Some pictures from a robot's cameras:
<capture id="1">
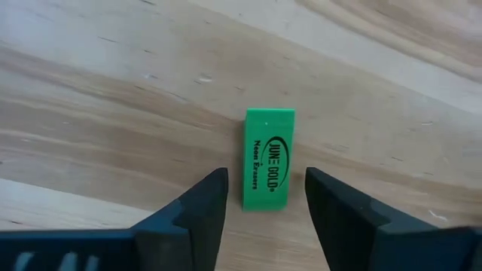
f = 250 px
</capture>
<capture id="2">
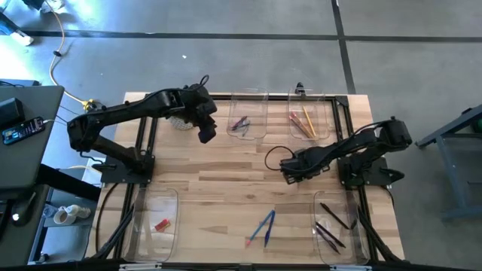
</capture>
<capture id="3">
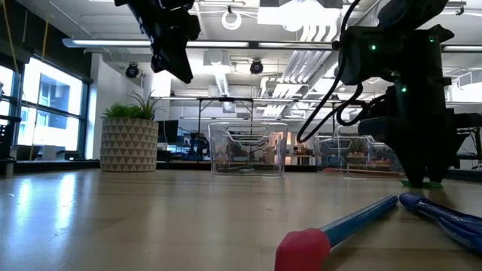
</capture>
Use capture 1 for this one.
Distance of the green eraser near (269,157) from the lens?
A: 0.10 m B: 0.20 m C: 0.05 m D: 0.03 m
A
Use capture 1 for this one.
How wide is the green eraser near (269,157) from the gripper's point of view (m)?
0.02 m
